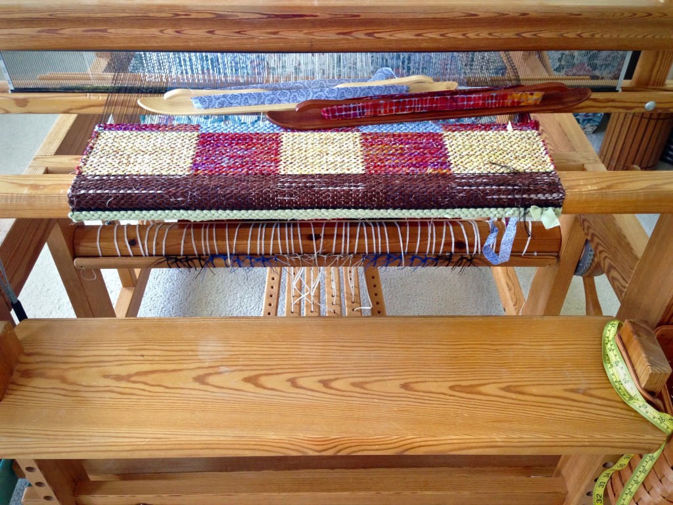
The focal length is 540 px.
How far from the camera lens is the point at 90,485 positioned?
1136 millimetres

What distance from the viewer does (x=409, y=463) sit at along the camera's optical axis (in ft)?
4.05

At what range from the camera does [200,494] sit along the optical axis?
3.75ft

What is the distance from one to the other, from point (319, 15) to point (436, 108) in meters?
0.27

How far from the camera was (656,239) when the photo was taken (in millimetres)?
994

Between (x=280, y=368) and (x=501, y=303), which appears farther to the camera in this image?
(x=501, y=303)

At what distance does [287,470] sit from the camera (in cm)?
119

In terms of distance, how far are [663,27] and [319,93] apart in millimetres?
666

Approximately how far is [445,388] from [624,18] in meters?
0.76

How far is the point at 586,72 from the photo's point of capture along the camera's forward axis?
1.21 m

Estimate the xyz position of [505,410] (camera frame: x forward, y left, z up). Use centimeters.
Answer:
(95, -30, -28)

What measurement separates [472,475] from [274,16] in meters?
1.03

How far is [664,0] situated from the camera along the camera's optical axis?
997 mm

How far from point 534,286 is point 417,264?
1.99 feet

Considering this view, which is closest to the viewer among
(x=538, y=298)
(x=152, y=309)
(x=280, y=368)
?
(x=280, y=368)

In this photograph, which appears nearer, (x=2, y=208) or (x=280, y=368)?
(x=2, y=208)

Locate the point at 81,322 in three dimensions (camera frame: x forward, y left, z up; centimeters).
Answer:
(108, 51, -14)

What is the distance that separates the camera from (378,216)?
0.87 meters

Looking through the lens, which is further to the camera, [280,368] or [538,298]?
[538,298]

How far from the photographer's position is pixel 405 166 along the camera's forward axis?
92cm

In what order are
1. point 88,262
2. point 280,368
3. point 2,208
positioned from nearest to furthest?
point 2,208, point 280,368, point 88,262

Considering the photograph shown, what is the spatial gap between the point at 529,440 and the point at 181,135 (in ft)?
2.66

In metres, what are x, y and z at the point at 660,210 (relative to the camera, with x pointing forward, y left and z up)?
(0.86, -0.52, 0.07)
